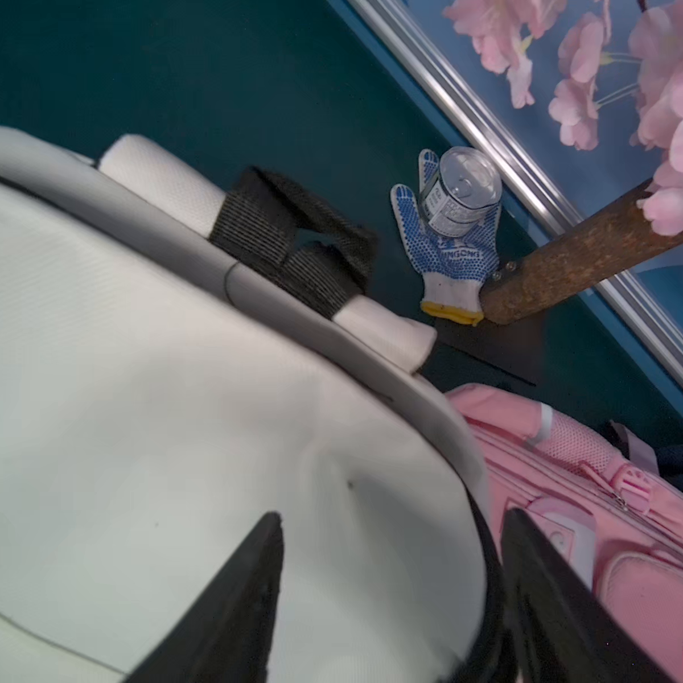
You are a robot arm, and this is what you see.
Prompt: Could a parallel gripper set to 200 mm close around the can seen at [460, 189]?
(a) Yes
(b) No
Response: (a) Yes

Prompt: So how long's the can seen at [460, 189]?
(a) 105 mm
(b) 61 mm
Response: (a) 105 mm

Prompt: Length of the straight line joining the can seen at [460, 189] and the dotted glove seen at [455, 254]?
(a) 38 mm
(b) 21 mm
(c) 68 mm
(d) 12 mm
Response: (c) 68 mm

Prompt: Camera-to-dotted glove seen at [455, 254] range?
(a) 456 mm
(b) 705 mm
(c) 295 mm
Response: (a) 456 mm

